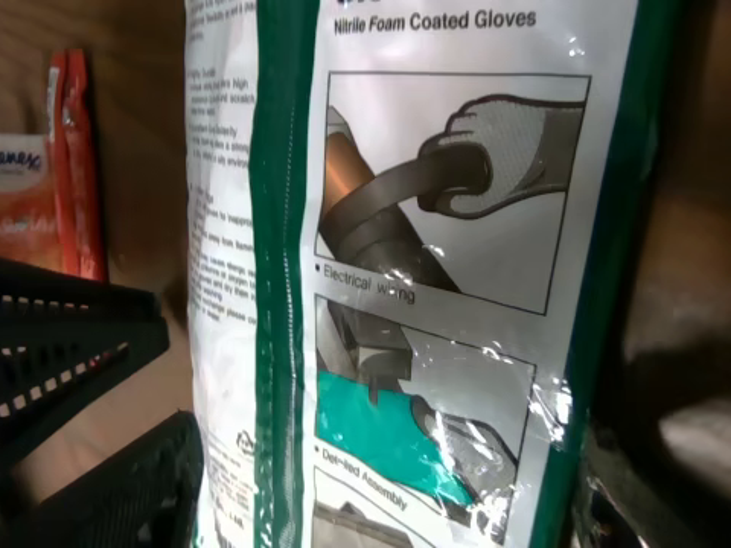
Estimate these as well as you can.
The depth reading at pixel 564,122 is 7.8 centimetres.
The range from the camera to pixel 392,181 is 9.8 centimetres.
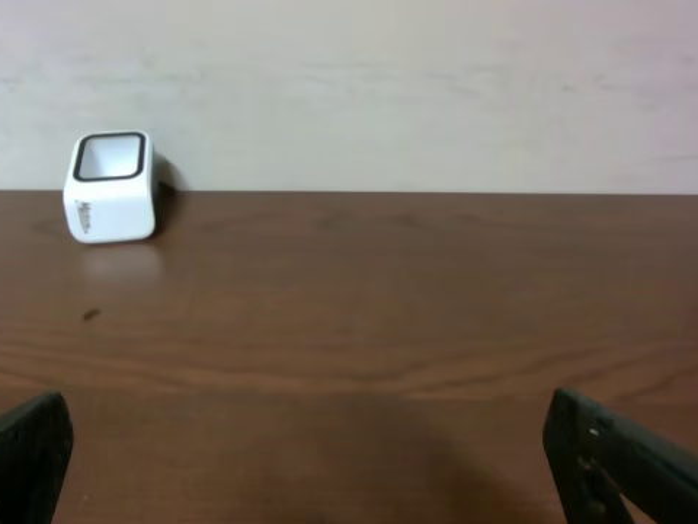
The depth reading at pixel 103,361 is 33.3 centimetres.
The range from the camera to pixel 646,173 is 62.6 centimetres.
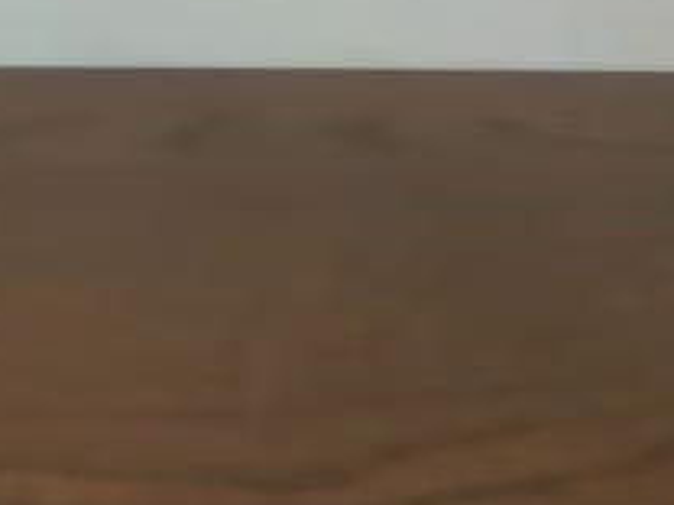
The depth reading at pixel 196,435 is 35.0 centimetres.
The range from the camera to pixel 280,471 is 34.1 centimetres.
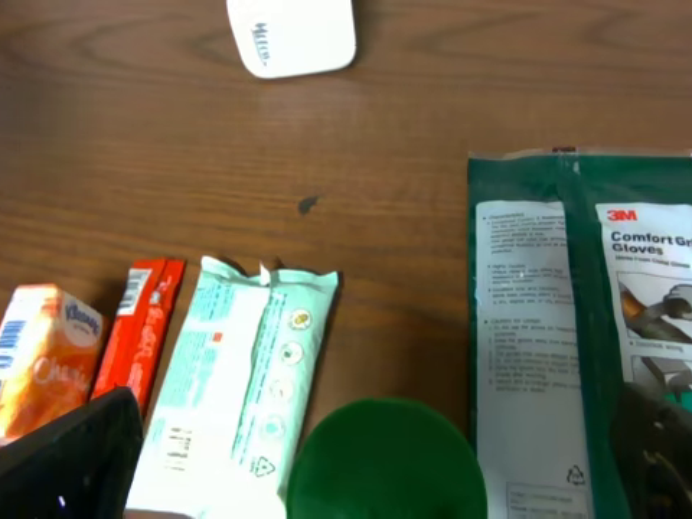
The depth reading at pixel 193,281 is 29.5 centimetres.
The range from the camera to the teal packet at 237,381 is 23.8 centimetres.
